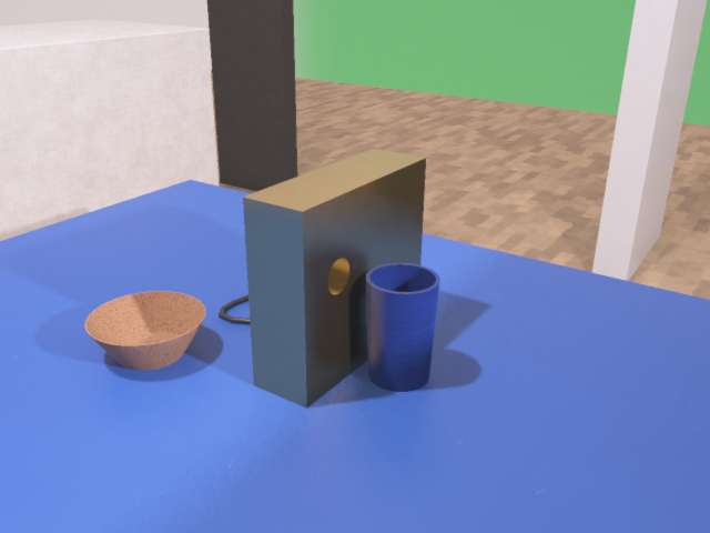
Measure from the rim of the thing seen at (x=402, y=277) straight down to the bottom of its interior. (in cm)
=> 9.5cm.
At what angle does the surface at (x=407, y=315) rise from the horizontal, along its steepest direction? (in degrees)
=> 88 degrees.
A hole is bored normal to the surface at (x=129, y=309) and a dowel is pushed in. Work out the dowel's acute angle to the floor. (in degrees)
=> 30 degrees.
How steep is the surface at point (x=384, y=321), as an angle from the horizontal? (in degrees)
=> 88 degrees.
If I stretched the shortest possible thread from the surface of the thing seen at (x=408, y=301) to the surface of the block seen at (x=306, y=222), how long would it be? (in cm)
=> 0.5cm.
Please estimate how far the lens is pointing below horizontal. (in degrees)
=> 24 degrees.
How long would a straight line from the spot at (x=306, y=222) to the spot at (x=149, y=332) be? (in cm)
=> 26.1cm.
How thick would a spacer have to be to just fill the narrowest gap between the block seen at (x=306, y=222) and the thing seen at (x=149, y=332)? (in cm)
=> 6.5cm.
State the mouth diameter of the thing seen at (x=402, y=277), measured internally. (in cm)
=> 5.8cm.
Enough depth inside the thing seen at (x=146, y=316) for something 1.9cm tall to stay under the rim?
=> Yes.
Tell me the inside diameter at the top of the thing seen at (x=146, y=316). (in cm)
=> 10.8cm.
